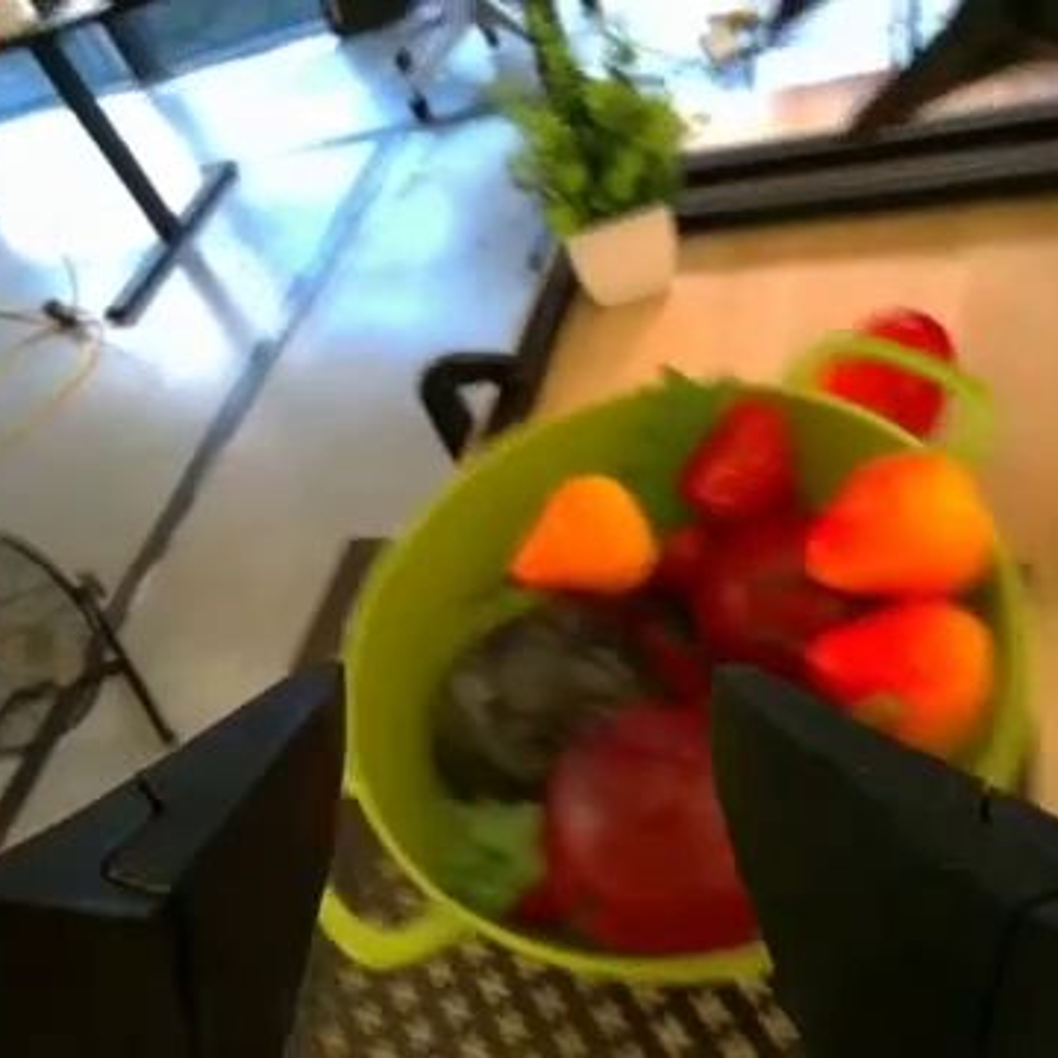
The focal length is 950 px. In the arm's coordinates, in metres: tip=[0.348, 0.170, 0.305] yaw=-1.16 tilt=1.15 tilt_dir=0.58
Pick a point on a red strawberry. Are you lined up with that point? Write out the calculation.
Red strawberry: pixel (739, 471)
Spot straight below the gripper: (670, 969)
Gap right in the image: about 0.037 m
Gap up in the image: about 0.114 m
Image right, in the arm's axes = (cos(yaw), sin(yaw)) = (cos(-1.16), sin(-1.16)) = (0.399, -0.917)
Image up, in the arm's axes = (-sin(yaw), cos(yaw)) = (0.917, 0.399)
Move = gap right * image right + gap up * image up = 0.037 * (0.399, -0.917) + 0.114 * (0.917, 0.399) = (0.119, 0.012) m
Target = tip + move = (0.348, 0.170) + (0.119, 0.012) = (0.467, 0.182) m
Distance to move = sqrt(0.119^2 + 0.012^2) = 0.120 m
Lined up (within 0.02 m)? 0.120 >= 0.02, so no
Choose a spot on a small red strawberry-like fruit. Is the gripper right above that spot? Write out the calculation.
Small red strawberry-like fruit: pixel (903, 662)
Spot straight below the gripper: (670, 969)
Gap right in the image: about 0.056 m
Gap up in the image: about 0.054 m
Image right, in the arm's axes = (cos(yaw), sin(yaw)) = (cos(-1.16), sin(-1.16)) = (0.399, -0.917)
Image up, in the arm's axes = (-sin(yaw), cos(yaw)) = (0.917, 0.399)
Move = gap right * image right + gap up * image up = 0.056 * (0.399, -0.917) + 0.054 * (0.917, 0.399) = (0.072, -0.030) m
Target = tip + move = (0.348, 0.170) + (0.072, -0.030) = (0.420, 0.140) m
Distance to move = sqrt(0.072^2 + (-0.030)^2) = 0.078 m
Lined up (within 0.02 m)? 0.078 >= 0.02, so no
